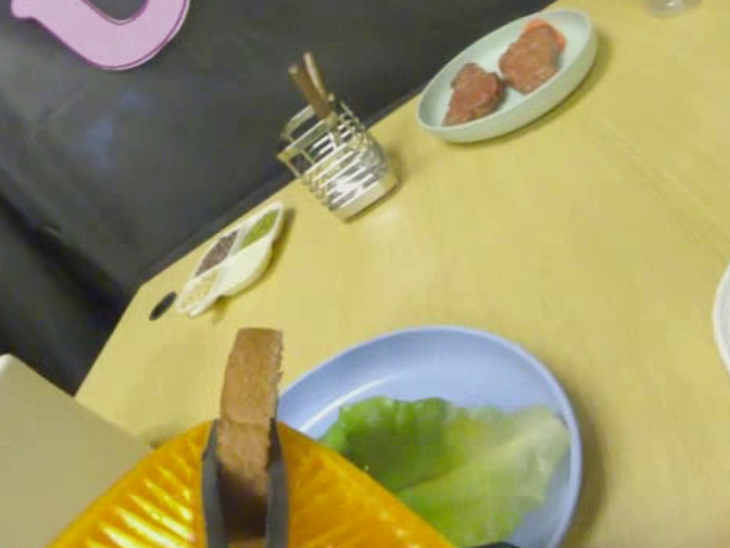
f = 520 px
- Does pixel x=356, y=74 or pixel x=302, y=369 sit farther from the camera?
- Pixel x=356, y=74.
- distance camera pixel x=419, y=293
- 37 cm.
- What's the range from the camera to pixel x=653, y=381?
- 20 cm.
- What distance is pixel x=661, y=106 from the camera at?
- 33 cm.
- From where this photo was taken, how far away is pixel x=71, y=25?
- 72 cm.
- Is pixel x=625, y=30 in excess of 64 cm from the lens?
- No.
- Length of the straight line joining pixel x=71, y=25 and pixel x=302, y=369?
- 84 cm.
